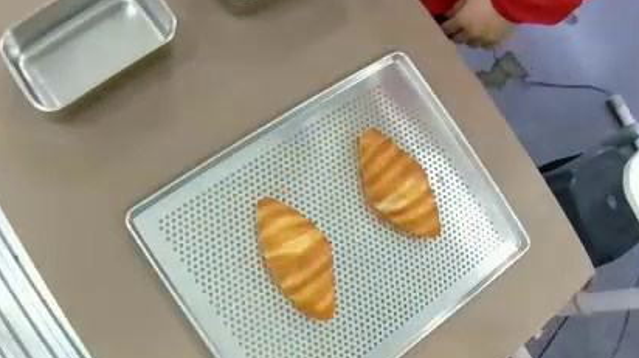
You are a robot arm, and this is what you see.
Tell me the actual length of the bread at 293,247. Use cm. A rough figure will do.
13 centimetres
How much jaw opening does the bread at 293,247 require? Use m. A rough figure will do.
0.07 metres
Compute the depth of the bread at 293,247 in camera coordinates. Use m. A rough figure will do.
0.58 metres
